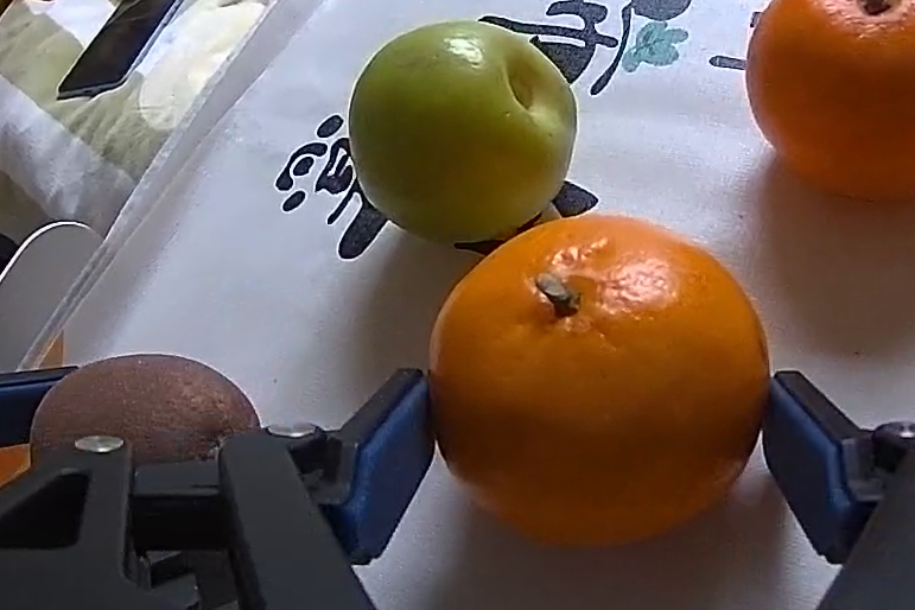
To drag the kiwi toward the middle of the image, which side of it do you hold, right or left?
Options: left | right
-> right
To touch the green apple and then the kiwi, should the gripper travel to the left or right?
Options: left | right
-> left
